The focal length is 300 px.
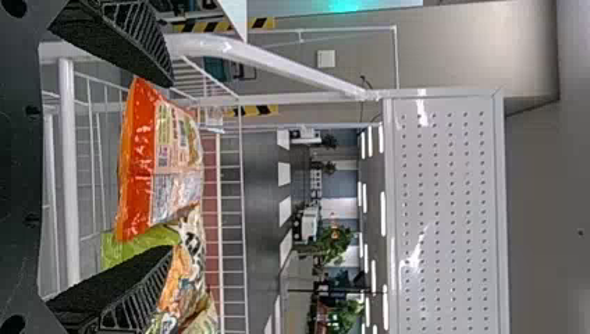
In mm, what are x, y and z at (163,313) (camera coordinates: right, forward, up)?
(-155, 352, -175)

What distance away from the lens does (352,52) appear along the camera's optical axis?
213.0 centimetres

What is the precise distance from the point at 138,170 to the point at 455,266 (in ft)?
1.64

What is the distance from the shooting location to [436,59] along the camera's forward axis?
81.55 inches

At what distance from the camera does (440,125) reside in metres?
0.49

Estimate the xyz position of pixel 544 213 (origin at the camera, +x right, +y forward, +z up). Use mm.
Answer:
(1775, 2121, -341)

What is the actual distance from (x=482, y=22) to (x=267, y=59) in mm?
2312

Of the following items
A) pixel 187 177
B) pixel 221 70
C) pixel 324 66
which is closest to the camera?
pixel 187 177

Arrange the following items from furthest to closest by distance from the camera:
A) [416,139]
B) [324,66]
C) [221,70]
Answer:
[324,66]
[221,70]
[416,139]

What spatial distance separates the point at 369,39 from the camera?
2116 mm

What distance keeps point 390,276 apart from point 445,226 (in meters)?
0.13

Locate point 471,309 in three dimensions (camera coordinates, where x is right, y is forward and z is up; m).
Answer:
(0.298, 0.505, -0.244)

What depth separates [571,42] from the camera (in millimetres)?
1858

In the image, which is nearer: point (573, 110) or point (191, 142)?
point (191, 142)

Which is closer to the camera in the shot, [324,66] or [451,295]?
[451,295]

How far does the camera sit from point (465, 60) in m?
2.04

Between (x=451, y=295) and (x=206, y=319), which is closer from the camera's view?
(x=206, y=319)

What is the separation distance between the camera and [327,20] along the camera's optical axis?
86.59 inches

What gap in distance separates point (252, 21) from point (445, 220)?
7.062ft

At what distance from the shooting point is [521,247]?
2375 mm

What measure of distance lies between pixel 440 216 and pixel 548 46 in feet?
7.30

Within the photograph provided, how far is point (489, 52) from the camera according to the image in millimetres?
2016

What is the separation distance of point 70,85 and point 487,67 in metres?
2.37
